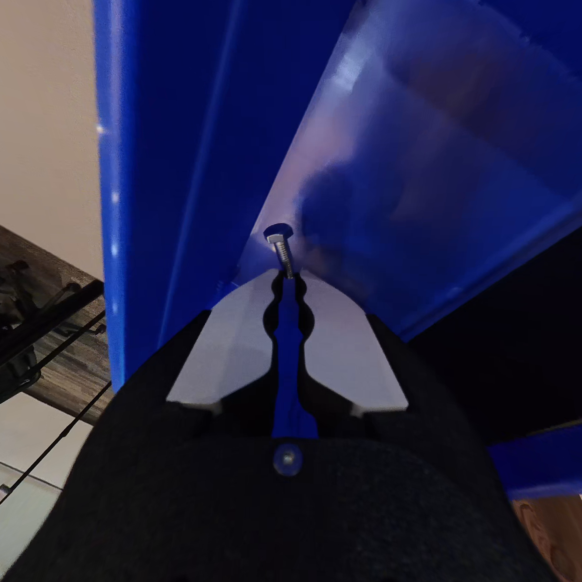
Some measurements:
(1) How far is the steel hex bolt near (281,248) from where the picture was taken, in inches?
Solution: About 4.9 in
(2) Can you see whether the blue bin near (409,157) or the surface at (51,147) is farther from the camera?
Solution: The surface at (51,147)
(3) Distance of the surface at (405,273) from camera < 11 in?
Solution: Yes
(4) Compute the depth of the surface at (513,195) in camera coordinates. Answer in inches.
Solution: About 4.6 in
